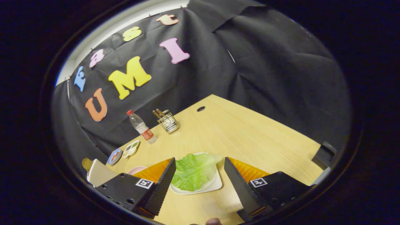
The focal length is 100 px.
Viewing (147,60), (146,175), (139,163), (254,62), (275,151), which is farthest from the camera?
(147,60)

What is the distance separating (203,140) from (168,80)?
66.3 cm

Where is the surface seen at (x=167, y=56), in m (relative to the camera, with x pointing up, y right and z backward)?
(0.567, -0.305, -0.686)

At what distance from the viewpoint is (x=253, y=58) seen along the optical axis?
549mm

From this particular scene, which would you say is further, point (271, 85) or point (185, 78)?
point (185, 78)

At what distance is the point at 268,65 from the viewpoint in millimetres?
481

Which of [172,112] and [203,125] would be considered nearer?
[203,125]

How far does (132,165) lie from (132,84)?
0.72 m

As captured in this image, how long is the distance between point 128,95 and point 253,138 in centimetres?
93.3

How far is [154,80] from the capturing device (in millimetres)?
727

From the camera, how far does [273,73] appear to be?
1.606ft

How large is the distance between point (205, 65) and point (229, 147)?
0.81 meters

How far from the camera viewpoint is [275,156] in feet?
0.55

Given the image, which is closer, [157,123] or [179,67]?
[179,67]

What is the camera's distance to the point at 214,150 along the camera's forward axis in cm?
28.4

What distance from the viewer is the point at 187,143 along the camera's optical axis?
1.235 feet

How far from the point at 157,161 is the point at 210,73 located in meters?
0.85

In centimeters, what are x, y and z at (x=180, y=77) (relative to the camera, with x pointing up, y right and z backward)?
(35.4, -19.0, -78.9)

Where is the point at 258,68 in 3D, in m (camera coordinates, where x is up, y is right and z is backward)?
(0.386, 0.406, -0.577)

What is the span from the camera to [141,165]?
1.081 ft

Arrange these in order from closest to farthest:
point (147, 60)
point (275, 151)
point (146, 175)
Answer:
point (146, 175)
point (275, 151)
point (147, 60)

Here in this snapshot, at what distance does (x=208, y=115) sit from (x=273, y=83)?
52.6cm

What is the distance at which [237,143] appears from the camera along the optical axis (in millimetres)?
269
